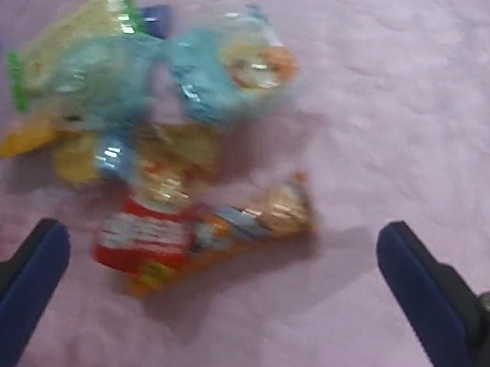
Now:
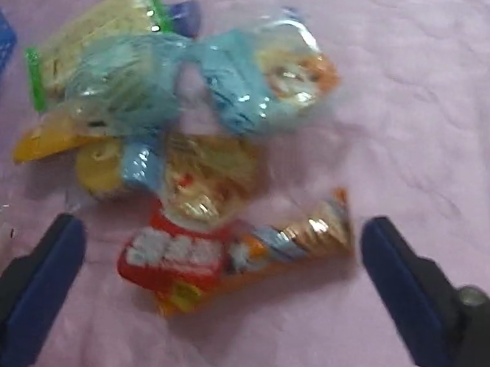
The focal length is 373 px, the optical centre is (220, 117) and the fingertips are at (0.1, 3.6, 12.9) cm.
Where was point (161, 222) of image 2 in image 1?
[132, 207]
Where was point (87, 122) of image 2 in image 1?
[63, 117]
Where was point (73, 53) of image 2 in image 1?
[52, 56]
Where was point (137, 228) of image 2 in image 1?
[111, 214]
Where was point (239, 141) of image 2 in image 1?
[204, 129]
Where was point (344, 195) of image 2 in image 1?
[305, 178]
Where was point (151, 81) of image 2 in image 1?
[123, 78]
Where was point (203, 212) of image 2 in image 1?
[171, 196]
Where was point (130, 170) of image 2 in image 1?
[104, 161]
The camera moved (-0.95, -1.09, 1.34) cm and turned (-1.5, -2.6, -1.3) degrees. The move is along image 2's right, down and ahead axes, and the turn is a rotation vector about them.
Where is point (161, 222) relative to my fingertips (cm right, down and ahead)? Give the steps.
In image 1: (132, 207)
Lens distortion: small
Without the rotation = (132, 207) rotated by (1.5, 2.6, 1.3) degrees = (148, 194)
Parallax in y = 194 − 222 = -28 px
Pixels from centre = 194 − 117 = 77 px
Depth = (focal length × move down − pixels from centre × move ahead) / parallax = (373 × (-1.09) − 77 × 1.34) / (-28) = (-406.57 − 103.18) / (-28) = -509.75 / (-28) = 18.2 cm
Right of the camera ≈ -3.0 cm
Down from the camera ≈ 5.3 cm
From the fingertips = (right, down, depth) − fingertips = (-3.0, 5.3, 18.2) − (0.1, 3.6, 12.9) = (-3.1, 1.7, 5.3) cm
Between the fingers? no
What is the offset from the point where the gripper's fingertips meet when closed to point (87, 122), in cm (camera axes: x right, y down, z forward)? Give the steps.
In image 1: (63, 117)
Lens distortion: large, but it mostly cancels out here
Without the rotation = (63, 117) rotated by (1.5, 2.6, 1.3) degrees = (83, 104)
Parallax in y = 104 − 122 = -18 px
Pixels from centre = 104 − 117 = -13 px
Depth = (focal length × move down − pixels from centre × move ahead) / parallax = (373 × (-1.09) − (-13) × 1.34) / (-18) = (-406.57 − (-17.42)) / (-18) = -389.15 / (-18) = 21.6 cm
Right of the camera ≈ -8.1 cm
Down from the camera ≈ 0.3 cm
From the fingertips = (right, down, depth) − fingertips = (-8.1, 0.3, 21.6) − (0.1, 3.6, 12.9) = (-8.2, -3.3, 8.7) cm
Between the fingers? no
